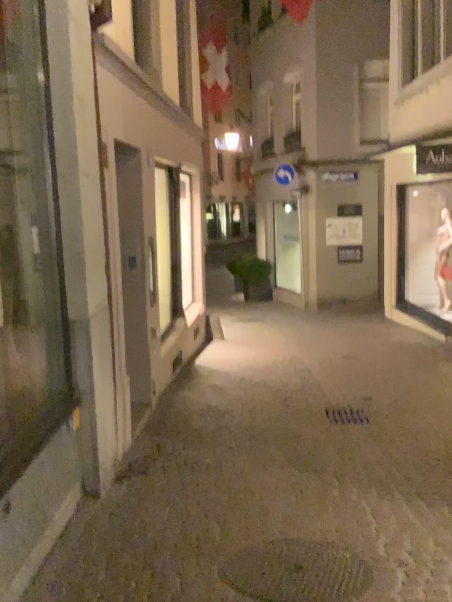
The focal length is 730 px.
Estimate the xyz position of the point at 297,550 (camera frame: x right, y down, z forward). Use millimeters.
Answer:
(348, 1227, 3557)

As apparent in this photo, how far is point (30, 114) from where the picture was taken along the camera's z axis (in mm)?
4005

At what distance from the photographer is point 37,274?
13.6 feet

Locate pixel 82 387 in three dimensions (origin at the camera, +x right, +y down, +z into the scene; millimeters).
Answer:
(-870, 523, 4418)

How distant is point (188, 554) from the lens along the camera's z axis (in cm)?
352

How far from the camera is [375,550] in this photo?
3553mm

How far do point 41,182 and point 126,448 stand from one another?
1895 millimetres

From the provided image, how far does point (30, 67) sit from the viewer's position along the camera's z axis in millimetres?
3988

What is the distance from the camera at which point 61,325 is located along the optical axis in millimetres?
4299

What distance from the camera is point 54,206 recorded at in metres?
4.16

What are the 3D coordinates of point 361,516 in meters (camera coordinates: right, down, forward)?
(0.75, 1.19, 3.99)

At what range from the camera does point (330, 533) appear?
3767mm

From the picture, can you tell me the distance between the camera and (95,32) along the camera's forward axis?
457cm
